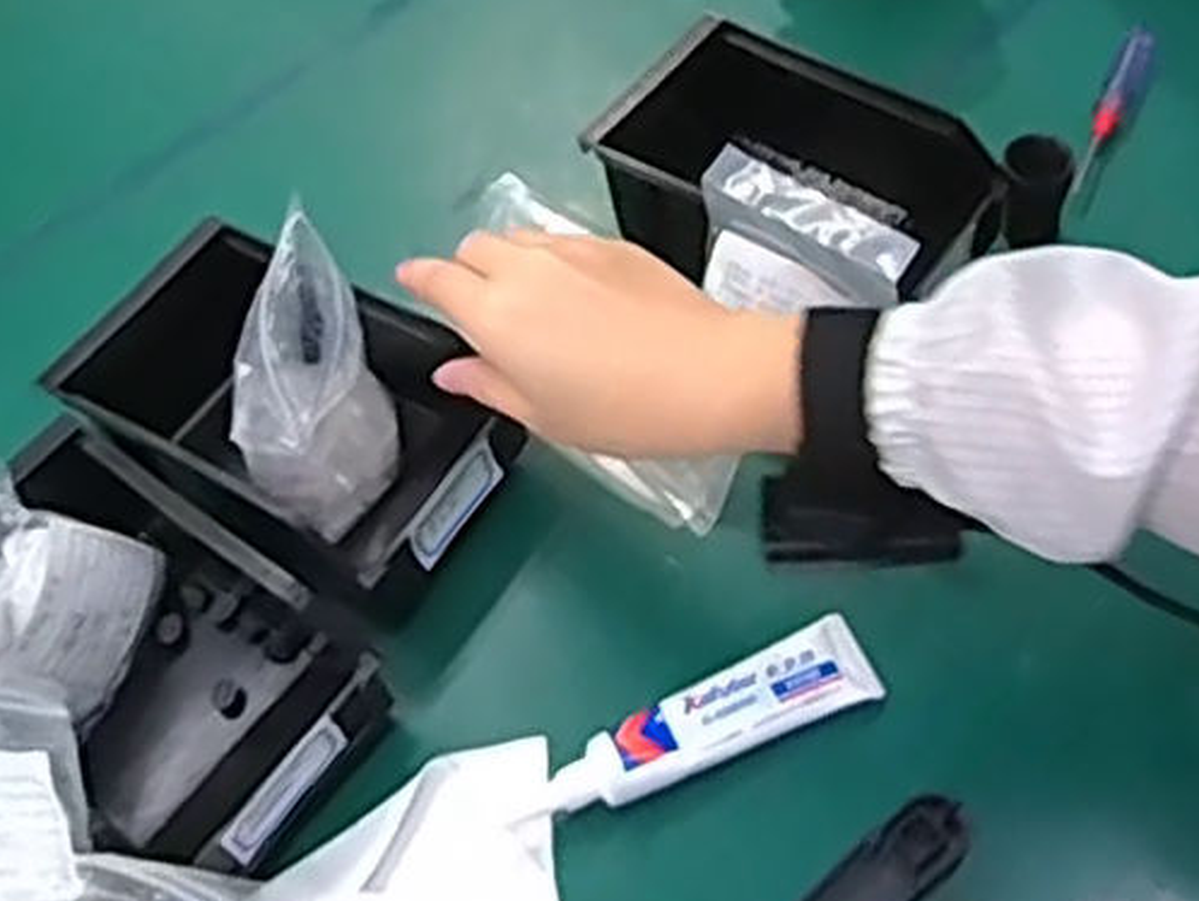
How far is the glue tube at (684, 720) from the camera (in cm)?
51.5
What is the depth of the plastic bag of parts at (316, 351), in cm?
56.7
